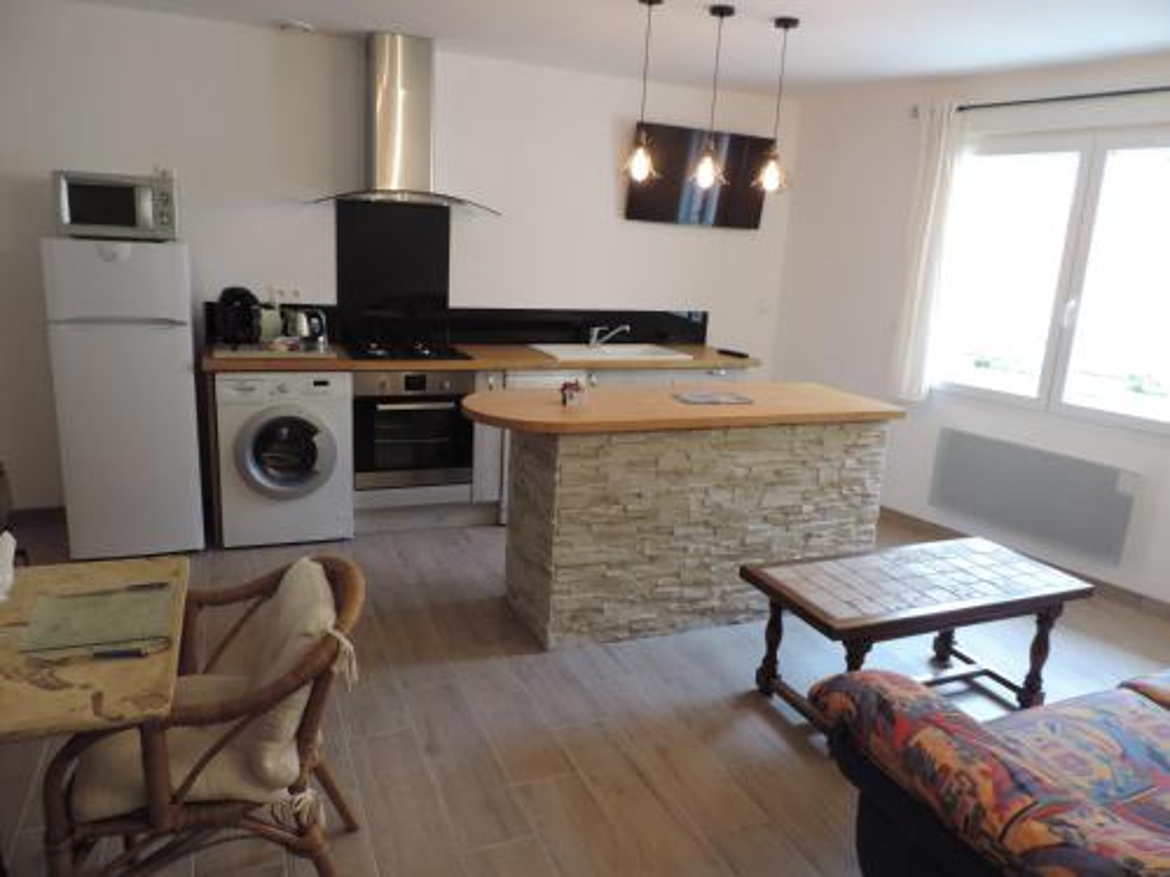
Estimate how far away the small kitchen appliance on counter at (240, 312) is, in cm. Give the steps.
Edge pixels: (237, 286), (237, 345)
True span ≈ 29.5 cm
Span in the image = 345 − 286 = 59 px
Focal length ≈ 840 px
Depth = focal length × true span / span in the image = 840 × 29.5 / 59 = 420.0 cm
